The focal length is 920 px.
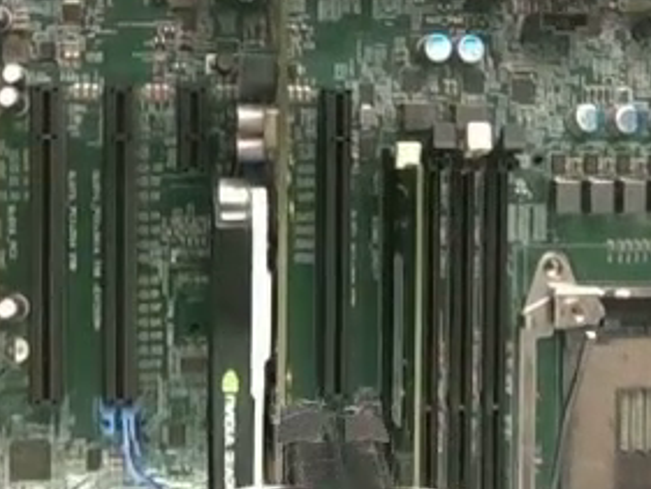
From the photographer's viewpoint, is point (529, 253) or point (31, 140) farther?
point (529, 253)

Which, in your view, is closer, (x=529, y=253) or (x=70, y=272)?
(x=70, y=272)

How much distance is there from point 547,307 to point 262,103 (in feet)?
0.39

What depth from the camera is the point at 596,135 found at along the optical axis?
0.28m

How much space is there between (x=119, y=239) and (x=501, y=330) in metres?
0.12

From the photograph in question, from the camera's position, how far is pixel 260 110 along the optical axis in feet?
0.67

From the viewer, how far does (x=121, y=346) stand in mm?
261

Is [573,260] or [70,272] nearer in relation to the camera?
[70,272]

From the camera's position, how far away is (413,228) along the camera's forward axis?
0.873ft

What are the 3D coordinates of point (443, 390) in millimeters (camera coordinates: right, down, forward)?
(34, 42, 276)

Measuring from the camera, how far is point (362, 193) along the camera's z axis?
268mm

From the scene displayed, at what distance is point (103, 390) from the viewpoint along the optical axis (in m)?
0.26

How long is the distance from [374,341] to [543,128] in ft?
0.27

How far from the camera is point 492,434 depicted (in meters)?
0.28

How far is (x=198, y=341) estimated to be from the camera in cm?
26.6

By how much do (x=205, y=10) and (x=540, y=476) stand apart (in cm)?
17.1

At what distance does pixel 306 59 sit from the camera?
26.3 cm

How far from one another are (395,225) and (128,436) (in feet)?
0.32

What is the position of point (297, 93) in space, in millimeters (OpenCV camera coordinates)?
(-8, -44, 263)

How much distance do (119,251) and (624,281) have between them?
0.15 meters

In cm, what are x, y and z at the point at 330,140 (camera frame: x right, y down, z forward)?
(0.1, -3.0, 26.2)
